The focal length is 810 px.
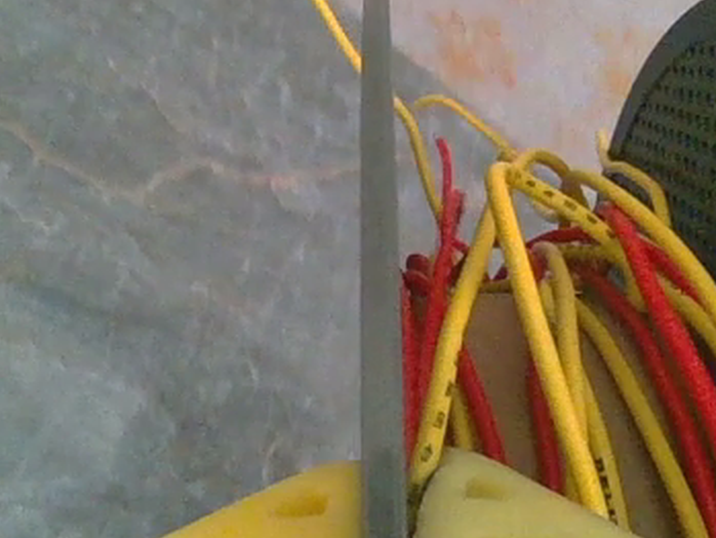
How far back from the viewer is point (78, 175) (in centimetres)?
37.3

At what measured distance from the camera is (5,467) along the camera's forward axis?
1.088 ft

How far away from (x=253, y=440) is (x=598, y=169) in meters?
0.23

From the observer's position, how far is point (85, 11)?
0.40 m

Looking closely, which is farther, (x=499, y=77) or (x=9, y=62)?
(x=499, y=77)

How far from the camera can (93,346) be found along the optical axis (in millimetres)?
355

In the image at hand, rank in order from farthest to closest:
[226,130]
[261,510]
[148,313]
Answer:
[226,130] → [148,313] → [261,510]

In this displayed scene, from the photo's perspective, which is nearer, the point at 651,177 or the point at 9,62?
the point at 651,177

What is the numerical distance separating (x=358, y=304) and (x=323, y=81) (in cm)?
12.4

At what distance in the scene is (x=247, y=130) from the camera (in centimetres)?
40.6

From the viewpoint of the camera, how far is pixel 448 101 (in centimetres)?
43.8

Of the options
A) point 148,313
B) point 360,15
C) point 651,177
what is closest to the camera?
point 651,177

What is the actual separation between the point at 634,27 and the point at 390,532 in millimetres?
344

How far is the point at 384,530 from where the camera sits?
0.06 meters

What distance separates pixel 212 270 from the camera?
381 mm

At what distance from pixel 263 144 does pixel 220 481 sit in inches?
6.37

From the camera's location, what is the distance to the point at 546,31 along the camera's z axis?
0.39 metres

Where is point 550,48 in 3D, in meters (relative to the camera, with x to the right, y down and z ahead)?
(0.097, -0.110, 0.392)

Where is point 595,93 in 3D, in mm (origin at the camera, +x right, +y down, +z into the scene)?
(121, -89, 399)

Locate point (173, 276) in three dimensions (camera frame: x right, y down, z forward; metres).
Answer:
(-0.084, 0.003, 0.374)

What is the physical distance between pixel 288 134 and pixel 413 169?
0.07 m

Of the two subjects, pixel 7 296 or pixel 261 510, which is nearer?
pixel 261 510
